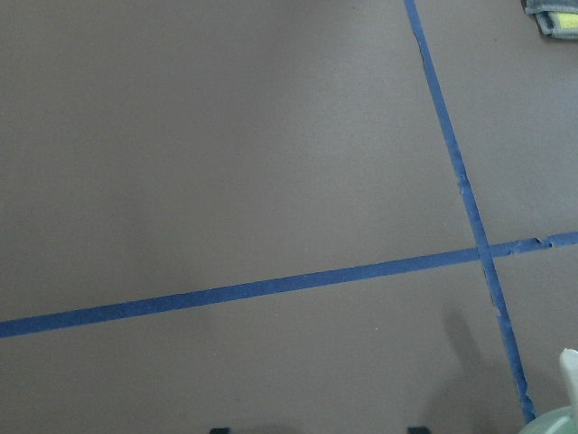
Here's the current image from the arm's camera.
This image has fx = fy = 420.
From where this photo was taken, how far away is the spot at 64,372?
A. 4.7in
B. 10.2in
B
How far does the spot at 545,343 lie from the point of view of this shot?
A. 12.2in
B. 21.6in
A
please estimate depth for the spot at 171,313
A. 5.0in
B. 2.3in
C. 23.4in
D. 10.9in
D
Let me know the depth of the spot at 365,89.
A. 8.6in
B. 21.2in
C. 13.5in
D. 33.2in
C
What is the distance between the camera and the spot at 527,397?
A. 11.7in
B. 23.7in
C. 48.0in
A
